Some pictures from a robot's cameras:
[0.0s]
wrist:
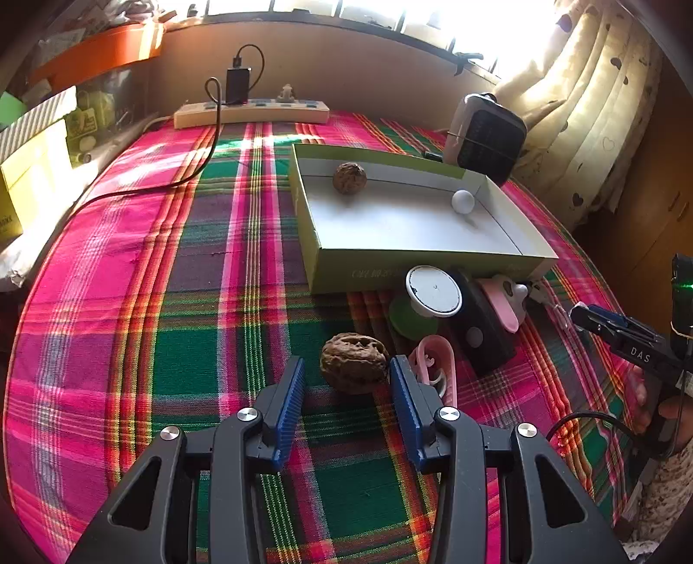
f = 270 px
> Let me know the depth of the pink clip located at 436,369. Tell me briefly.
Maybe 12.9 cm.
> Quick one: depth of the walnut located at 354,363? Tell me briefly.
11.1 cm, roughly.
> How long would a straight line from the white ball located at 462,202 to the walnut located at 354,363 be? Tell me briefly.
Looks like 22.3 cm.
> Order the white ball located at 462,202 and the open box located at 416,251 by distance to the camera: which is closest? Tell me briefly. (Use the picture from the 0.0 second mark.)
The open box is the nearer one.
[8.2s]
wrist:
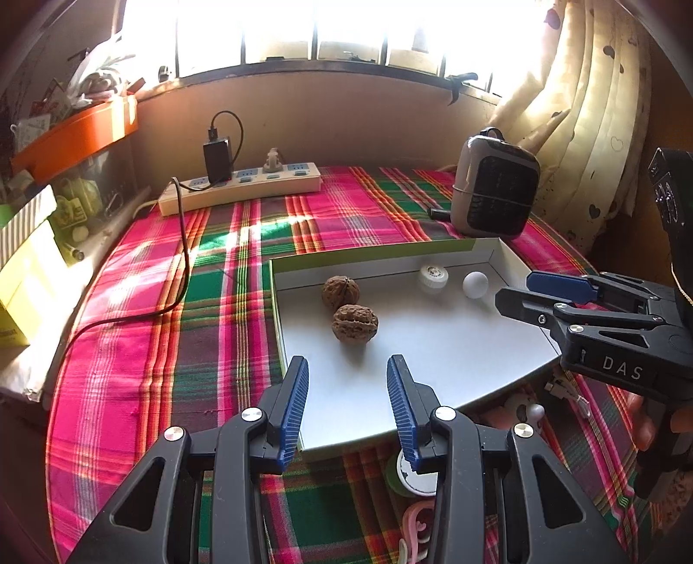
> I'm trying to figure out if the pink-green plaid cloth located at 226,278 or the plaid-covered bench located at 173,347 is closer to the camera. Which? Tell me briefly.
The plaid-covered bench sits closer.
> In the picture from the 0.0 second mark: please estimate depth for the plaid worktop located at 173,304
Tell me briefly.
I'd estimate 13.2 cm.
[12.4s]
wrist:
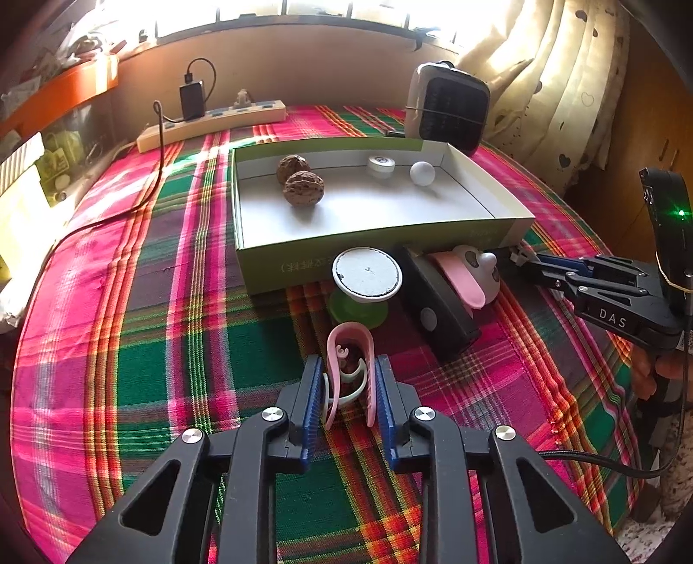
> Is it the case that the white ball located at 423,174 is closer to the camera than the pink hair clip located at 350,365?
Nope.
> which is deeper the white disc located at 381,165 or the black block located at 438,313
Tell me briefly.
The white disc lies farther out.
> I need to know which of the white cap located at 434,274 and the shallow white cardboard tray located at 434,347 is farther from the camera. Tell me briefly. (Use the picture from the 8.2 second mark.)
It would be the white cap.
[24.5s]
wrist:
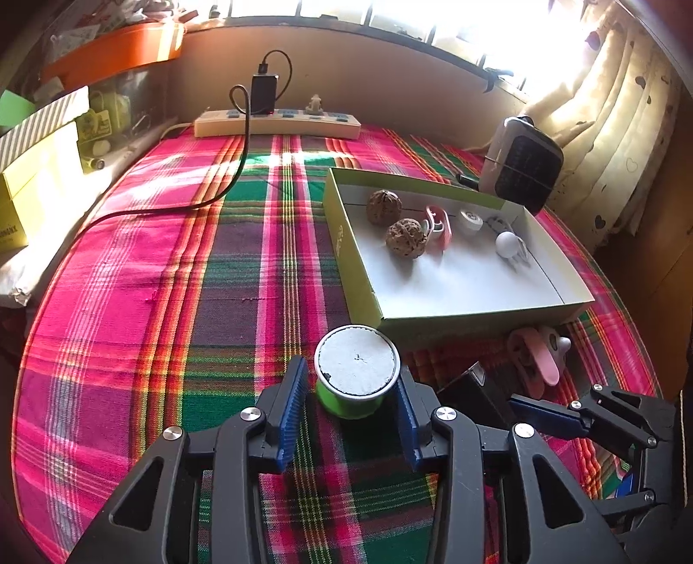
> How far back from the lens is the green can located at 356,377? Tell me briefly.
Maybe 9.8 cm.
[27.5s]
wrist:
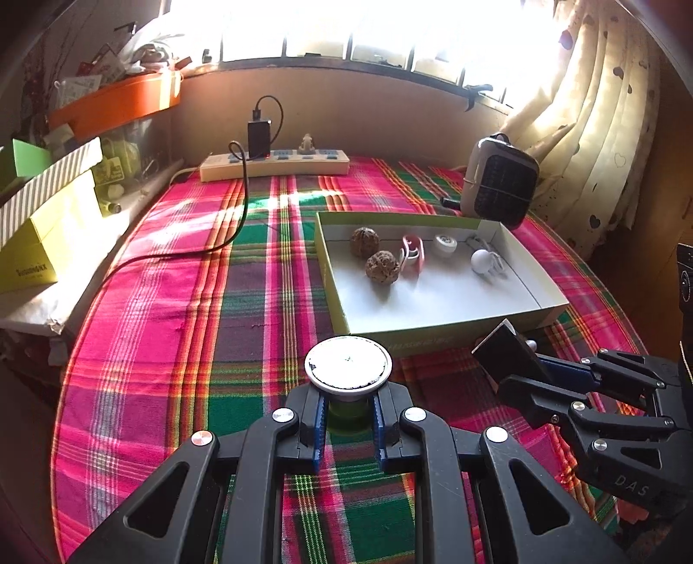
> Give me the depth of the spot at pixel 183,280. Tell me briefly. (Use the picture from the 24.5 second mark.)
The depth is 14.5 cm.
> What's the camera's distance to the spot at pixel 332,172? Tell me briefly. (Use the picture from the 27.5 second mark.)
The camera is 41.5 cm from the spot at pixel 332,172.
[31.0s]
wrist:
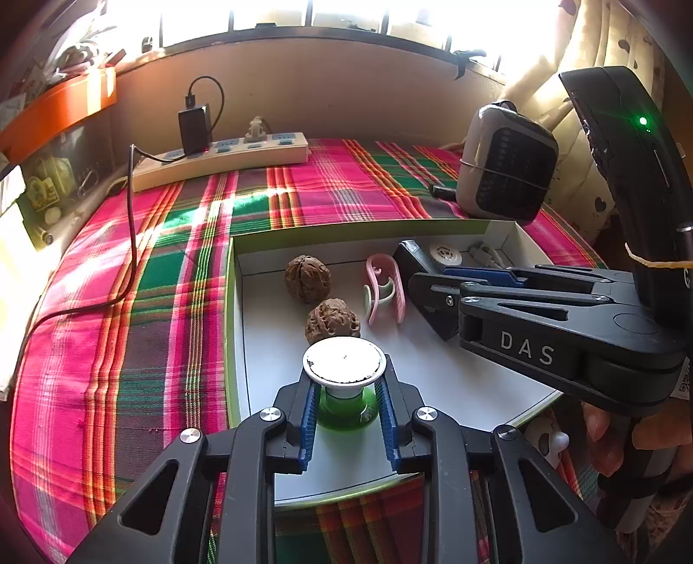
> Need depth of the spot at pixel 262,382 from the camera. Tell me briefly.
12.9 cm.
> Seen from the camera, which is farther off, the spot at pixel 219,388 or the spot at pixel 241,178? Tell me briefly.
The spot at pixel 241,178 is the more distant one.
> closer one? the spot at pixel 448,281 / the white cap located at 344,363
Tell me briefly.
The white cap located at 344,363 is closer to the camera.
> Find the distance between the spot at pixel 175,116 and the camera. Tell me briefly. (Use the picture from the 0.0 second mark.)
I'd say 28.1 cm.
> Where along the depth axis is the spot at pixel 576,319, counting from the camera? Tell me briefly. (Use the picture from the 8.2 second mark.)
I'd say 9.2 cm.
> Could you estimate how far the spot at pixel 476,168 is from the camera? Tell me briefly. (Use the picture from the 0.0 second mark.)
It's 32.2 cm away.
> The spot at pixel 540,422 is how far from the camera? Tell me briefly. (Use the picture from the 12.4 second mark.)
About 11.6 cm.
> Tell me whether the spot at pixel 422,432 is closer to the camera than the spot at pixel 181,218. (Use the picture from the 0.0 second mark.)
Yep.
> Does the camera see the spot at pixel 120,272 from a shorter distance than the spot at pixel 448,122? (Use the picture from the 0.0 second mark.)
Yep.
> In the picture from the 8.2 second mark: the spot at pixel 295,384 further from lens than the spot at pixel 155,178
Nope.
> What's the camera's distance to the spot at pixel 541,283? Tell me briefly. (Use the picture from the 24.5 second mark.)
It's about 22.5 cm away.
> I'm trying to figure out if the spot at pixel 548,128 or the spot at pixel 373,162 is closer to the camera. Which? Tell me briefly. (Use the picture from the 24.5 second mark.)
Closer: the spot at pixel 373,162
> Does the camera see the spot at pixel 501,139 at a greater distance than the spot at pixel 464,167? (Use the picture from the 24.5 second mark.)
Nope.
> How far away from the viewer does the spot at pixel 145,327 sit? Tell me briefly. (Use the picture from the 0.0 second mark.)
Maybe 11.8 cm.
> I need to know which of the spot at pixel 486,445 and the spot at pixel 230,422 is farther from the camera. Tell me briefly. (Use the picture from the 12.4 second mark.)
The spot at pixel 230,422 is deeper.
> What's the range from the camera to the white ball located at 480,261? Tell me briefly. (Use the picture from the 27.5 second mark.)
26.1 cm, roughly.
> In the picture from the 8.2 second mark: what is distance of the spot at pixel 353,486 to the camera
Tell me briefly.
I'd say 12.4 cm.
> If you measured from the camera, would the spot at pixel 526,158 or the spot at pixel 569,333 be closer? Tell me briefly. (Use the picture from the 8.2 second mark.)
That's the spot at pixel 569,333.
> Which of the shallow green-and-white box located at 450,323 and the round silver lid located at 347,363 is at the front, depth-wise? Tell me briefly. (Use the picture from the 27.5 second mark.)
The round silver lid.
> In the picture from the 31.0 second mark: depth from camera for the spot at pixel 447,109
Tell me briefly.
Somewhere near 42.7 cm.
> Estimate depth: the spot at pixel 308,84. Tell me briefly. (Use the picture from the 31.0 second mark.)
Somewhere near 36.2 cm.
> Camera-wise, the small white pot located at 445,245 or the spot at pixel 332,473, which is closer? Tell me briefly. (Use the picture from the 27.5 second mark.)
Should be the spot at pixel 332,473.
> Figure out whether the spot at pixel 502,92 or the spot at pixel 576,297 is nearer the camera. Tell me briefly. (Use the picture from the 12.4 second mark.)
The spot at pixel 576,297 is the nearer one.
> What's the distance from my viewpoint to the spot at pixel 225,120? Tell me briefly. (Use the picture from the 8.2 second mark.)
Maybe 39.8 cm.
